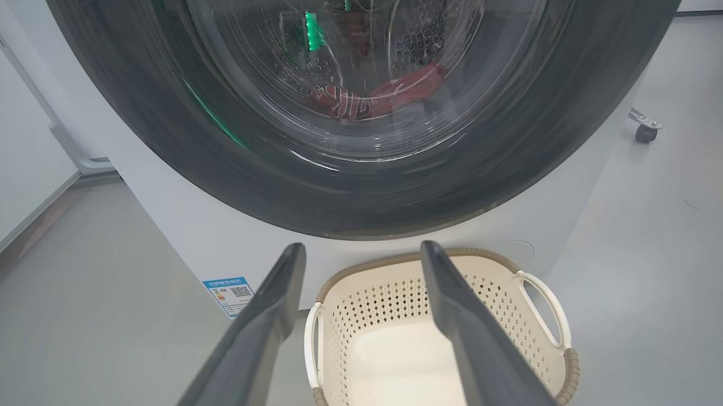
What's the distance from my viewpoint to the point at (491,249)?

0.420 m

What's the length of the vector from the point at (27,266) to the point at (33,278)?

0.060 m

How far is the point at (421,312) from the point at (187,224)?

0.349 m

